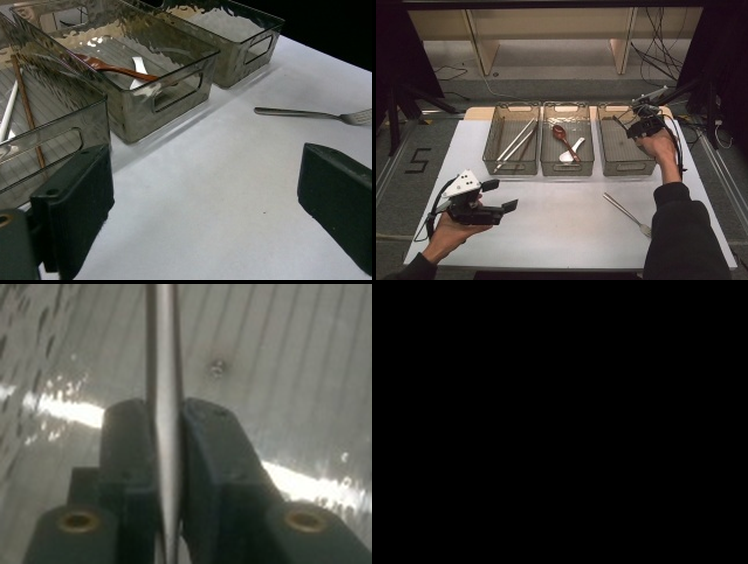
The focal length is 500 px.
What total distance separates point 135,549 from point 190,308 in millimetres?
184

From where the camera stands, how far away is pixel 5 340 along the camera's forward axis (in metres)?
0.17

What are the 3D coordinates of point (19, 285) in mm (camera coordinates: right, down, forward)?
(-58, -49, 168)

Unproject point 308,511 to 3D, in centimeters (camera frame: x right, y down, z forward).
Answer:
(1.7, 1.2, 7.3)

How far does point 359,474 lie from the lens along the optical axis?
0.752 feet

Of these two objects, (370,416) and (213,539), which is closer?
(213,539)

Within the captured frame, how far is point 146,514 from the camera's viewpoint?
2.90 inches

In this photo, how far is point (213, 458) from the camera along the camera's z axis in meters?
0.08

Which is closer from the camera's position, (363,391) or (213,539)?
(213,539)

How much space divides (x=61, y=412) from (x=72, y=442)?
15 millimetres

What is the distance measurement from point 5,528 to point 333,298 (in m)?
0.19

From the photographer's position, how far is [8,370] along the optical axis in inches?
7.17

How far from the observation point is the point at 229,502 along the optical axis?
0.241 ft

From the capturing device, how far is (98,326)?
9.35 inches

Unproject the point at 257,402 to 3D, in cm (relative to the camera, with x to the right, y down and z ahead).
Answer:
(3.2, -1.0, 23.4)

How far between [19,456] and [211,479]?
16.7cm

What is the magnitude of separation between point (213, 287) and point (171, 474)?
178 mm

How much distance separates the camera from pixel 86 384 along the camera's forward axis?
23.1 centimetres

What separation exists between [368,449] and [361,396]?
2.5 centimetres

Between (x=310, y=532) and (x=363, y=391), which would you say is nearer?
(x=310, y=532)

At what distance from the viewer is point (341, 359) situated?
0.24 meters
